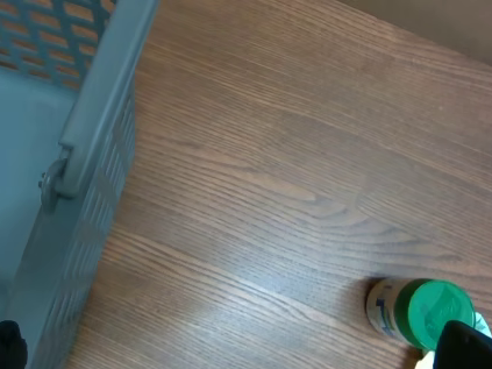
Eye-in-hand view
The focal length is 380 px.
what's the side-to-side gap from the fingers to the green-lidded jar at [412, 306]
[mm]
156mm right, more or less.
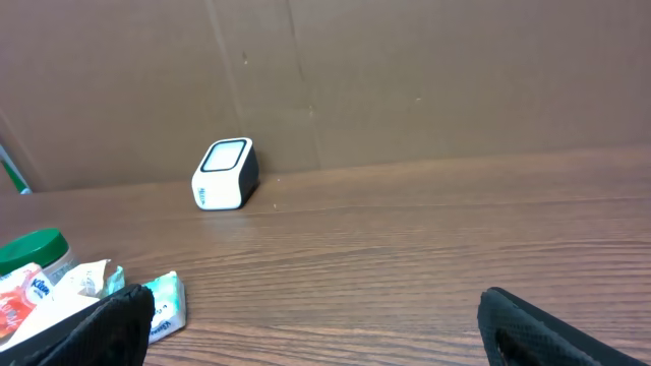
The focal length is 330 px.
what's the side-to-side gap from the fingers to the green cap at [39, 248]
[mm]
327mm left, more or less.
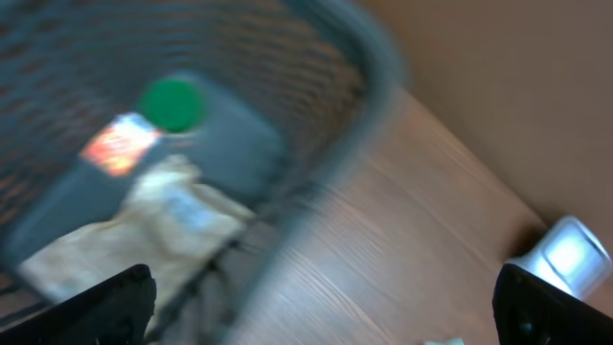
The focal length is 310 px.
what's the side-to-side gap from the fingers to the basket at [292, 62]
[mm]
17mm left, more or less.
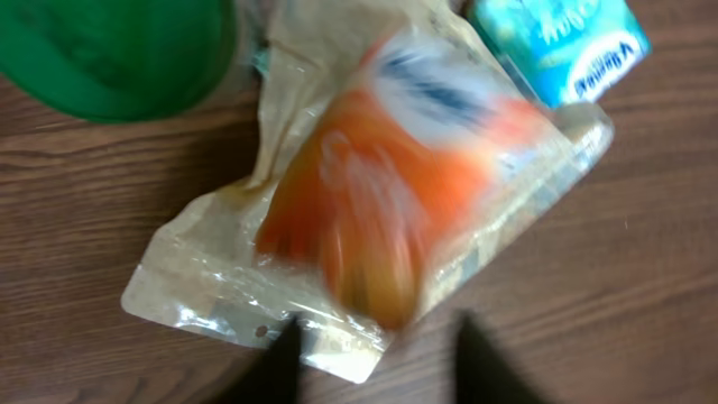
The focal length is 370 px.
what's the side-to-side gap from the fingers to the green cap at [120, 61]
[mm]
66mm left, more or less.
